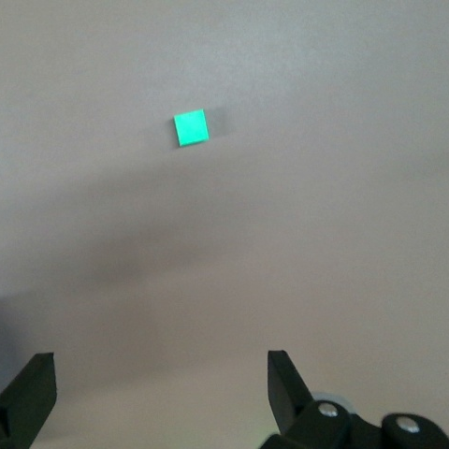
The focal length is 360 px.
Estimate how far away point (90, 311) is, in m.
0.529
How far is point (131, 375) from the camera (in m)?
0.562
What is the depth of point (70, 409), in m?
0.583
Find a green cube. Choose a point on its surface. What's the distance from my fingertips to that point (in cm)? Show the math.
Where the fingertips would meet: at (161, 357), depth: about 16.4 cm
Green cube: at (190, 123), depth: about 43.0 cm
Forward = object depth - fingertip depth = 43.0 - 16.4 = 26.6 cm
Right of the fingertips: about 1.6 cm
Down from the fingertips: about -18.1 cm
Total distance = sqrt(forward^2 + right^2 + down^2) = sqrt(26.6^2 + 1.6^2 + (-18.1)^2) = 32.2 cm
